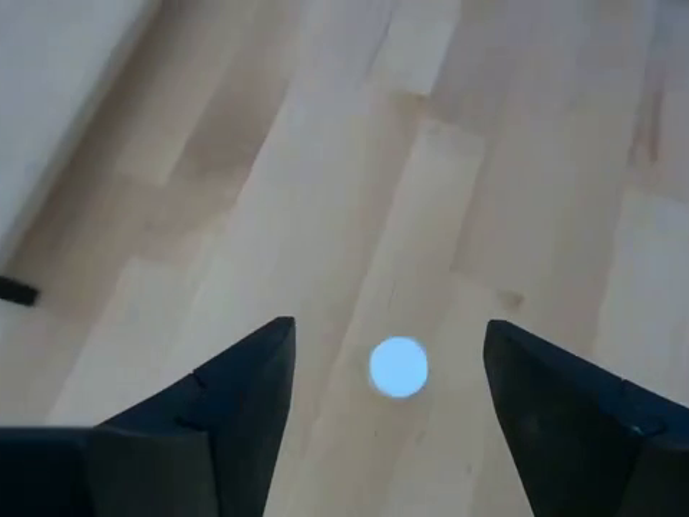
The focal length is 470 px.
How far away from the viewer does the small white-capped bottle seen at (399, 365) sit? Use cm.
26.6cm.

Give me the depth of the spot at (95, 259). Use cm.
28.2cm.

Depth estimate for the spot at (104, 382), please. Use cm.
26.1cm.

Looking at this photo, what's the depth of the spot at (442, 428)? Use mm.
256mm.

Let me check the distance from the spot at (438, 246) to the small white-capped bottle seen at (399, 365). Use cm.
7.7cm.

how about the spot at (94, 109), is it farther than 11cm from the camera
Yep.

